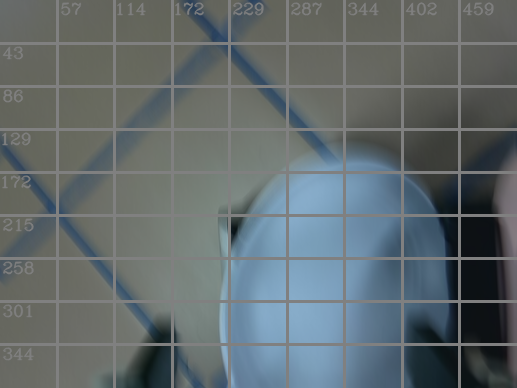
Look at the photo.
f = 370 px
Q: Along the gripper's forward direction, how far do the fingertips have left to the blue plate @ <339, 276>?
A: 120 millimeters in the pointing direction.
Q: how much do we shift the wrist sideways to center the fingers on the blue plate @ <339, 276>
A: That's 47 millimeters right.
